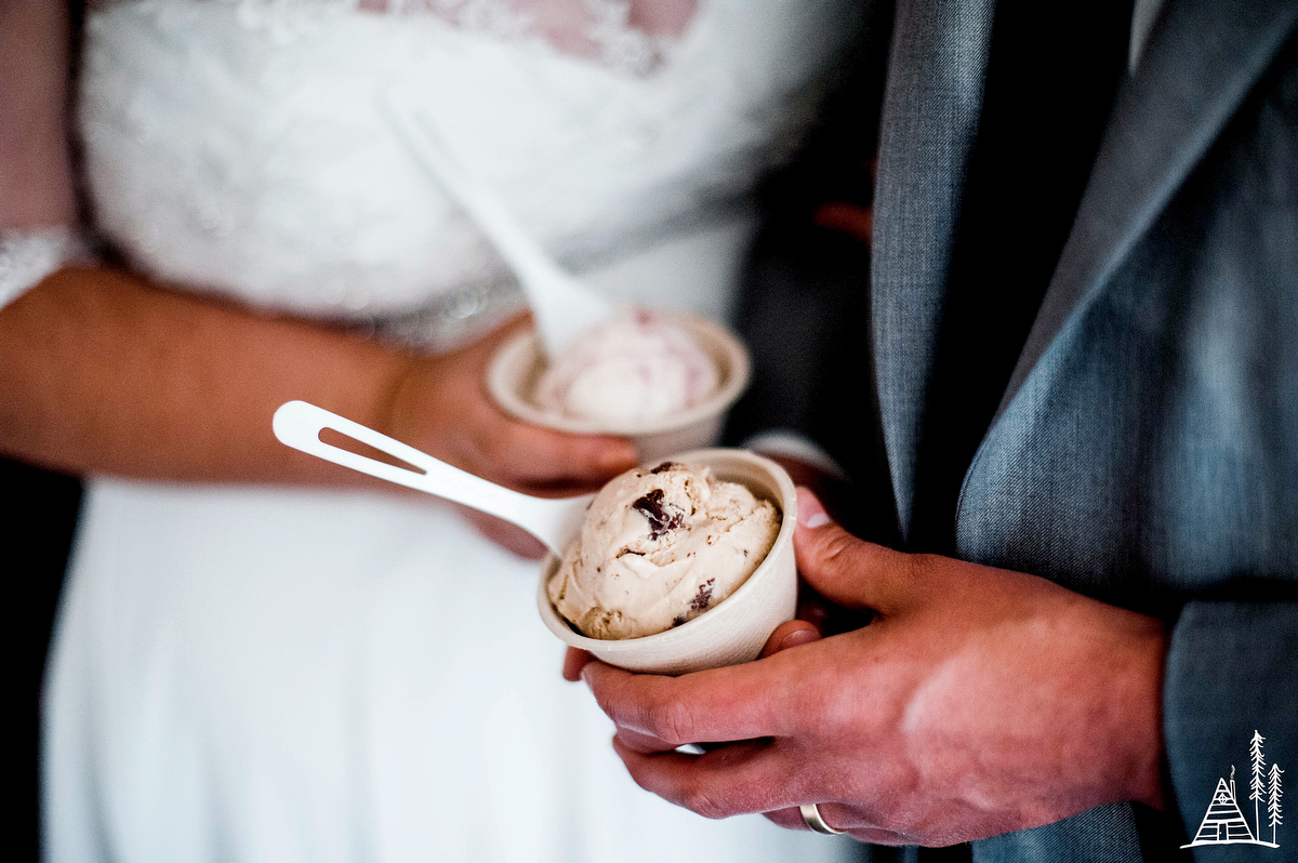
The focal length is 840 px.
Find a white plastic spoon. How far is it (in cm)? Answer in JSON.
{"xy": [433, 476], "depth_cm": 23.4}
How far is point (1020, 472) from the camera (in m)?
0.224
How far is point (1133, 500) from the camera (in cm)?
21.8
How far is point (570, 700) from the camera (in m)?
0.311
